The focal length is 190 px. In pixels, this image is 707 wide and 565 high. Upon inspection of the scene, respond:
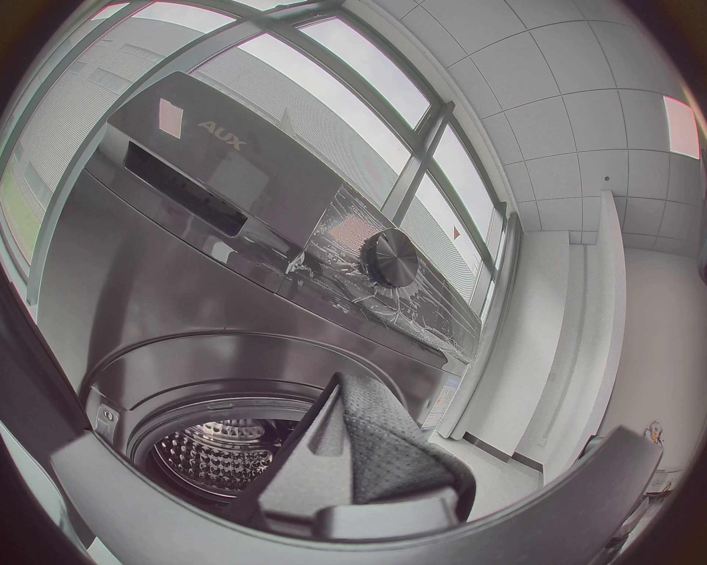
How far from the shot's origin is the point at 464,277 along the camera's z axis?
1.744m

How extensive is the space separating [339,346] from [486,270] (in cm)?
231.7

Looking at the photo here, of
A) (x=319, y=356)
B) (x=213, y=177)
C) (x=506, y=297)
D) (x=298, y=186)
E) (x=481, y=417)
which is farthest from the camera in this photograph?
(x=506, y=297)

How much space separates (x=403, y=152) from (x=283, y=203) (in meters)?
1.468

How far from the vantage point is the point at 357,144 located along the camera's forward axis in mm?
1044

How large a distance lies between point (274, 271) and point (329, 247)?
4.8 centimetres

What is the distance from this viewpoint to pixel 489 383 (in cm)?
163.4

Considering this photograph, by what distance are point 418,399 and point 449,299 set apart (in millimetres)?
162

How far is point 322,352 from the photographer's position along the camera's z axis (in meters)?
0.174

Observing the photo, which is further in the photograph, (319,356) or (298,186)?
(319,356)

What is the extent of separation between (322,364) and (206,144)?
21.3cm

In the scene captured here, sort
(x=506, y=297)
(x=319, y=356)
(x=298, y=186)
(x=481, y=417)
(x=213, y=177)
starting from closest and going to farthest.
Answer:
(x=213, y=177) → (x=298, y=186) → (x=319, y=356) → (x=481, y=417) → (x=506, y=297)

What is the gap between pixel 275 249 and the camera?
138 millimetres

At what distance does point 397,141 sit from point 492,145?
47.36 inches

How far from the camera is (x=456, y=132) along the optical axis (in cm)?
142.7

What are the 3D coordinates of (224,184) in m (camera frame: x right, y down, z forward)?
(-0.091, -0.069, 0.110)

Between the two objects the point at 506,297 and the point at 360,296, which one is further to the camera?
the point at 506,297

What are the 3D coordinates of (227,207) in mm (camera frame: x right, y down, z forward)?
(-91, -54, 118)

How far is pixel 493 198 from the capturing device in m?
1.926

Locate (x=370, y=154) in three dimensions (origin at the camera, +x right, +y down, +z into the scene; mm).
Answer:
(116, -833, 1101)

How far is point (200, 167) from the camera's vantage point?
0.326 feet

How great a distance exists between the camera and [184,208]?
0.103m

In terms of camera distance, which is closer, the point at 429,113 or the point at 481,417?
the point at 429,113
